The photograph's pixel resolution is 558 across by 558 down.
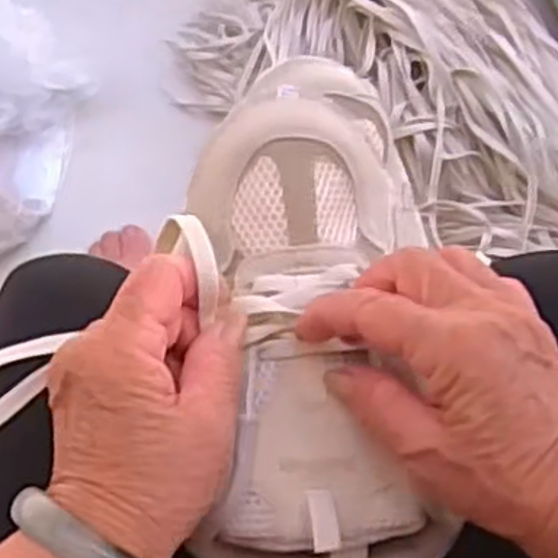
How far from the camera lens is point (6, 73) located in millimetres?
869

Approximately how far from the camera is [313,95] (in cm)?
42.2

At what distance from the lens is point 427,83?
818mm

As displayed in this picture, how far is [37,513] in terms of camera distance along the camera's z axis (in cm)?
31.0

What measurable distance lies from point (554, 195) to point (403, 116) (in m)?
0.148

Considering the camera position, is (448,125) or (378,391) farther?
(448,125)

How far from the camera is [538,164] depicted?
813 mm

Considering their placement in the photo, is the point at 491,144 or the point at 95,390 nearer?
the point at 95,390

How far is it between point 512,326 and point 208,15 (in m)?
0.700

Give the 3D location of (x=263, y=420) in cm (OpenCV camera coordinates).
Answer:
(-0.6, 5.6, 37.2)

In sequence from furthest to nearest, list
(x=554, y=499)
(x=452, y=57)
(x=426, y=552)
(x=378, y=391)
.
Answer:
(x=452, y=57) > (x=426, y=552) > (x=378, y=391) > (x=554, y=499)

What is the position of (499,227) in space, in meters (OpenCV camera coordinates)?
(0.190, -0.045, 0.806)

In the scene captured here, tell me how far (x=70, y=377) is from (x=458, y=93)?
1.891ft

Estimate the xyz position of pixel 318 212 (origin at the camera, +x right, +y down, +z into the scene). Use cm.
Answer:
(1.7, -2.9, 39.8)

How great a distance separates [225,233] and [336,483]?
0.113 m

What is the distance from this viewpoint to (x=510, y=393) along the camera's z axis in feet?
1.045

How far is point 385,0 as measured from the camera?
840mm

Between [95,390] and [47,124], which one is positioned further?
[47,124]

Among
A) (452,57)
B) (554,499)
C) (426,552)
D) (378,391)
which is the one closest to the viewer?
(554,499)

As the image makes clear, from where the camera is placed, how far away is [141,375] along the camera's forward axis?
0.314m

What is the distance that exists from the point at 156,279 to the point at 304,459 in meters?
0.097

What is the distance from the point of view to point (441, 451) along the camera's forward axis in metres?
0.324

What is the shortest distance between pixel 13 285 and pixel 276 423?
15.3cm
